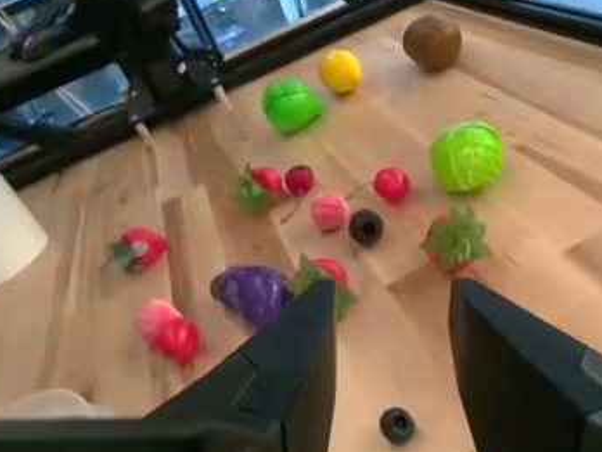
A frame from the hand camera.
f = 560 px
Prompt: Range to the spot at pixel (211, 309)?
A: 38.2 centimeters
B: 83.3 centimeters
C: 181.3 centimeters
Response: A

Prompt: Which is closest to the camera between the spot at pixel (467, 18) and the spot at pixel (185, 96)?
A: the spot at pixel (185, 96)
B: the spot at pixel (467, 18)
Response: B

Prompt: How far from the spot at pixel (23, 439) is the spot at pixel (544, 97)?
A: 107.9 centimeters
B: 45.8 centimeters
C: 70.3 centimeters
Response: B

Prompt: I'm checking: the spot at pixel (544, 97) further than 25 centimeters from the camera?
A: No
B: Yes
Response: B

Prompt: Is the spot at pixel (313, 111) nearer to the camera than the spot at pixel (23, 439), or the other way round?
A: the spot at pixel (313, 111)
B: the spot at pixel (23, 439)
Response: B

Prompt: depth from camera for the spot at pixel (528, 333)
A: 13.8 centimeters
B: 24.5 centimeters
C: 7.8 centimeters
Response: C

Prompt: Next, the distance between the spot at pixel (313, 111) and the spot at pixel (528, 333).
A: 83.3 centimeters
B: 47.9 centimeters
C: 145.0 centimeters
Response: B

